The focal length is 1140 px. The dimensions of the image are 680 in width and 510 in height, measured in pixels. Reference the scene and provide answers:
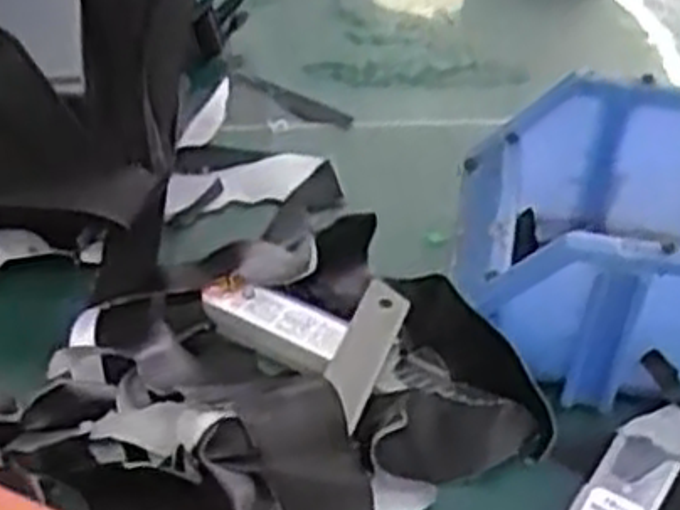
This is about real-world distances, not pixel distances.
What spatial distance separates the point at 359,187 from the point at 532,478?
0.702 feet

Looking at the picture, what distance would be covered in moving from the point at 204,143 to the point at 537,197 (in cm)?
16.1

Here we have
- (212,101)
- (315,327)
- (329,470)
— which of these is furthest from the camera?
(212,101)

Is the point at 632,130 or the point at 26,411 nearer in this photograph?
the point at 26,411

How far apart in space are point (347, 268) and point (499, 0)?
1.468 feet

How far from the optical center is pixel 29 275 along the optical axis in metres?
0.467

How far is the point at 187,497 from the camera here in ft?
1.227

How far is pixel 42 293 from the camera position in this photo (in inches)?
18.25

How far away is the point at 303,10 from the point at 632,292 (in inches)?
14.17

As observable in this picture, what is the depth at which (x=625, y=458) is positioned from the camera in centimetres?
39.4

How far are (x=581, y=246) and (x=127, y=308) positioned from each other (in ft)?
0.573

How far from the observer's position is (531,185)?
0.506m

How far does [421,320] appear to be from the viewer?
444 mm

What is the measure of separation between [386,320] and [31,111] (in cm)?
17.1

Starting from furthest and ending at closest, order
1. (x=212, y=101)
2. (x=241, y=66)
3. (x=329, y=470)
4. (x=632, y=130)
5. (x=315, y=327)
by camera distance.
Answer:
(x=241, y=66)
(x=212, y=101)
(x=632, y=130)
(x=315, y=327)
(x=329, y=470)

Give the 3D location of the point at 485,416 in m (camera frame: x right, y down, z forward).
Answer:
(0.052, 0.058, 0.407)

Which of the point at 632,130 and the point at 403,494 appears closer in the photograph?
the point at 403,494

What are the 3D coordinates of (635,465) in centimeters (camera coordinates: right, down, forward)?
(10.2, 7.3, 39.3)

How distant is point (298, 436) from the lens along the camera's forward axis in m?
0.378

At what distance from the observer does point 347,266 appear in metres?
0.463

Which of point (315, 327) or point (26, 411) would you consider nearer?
point (26, 411)

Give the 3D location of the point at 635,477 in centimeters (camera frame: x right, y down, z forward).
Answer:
(10.1, 7.6, 38.7)

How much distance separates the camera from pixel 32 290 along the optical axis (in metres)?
0.465
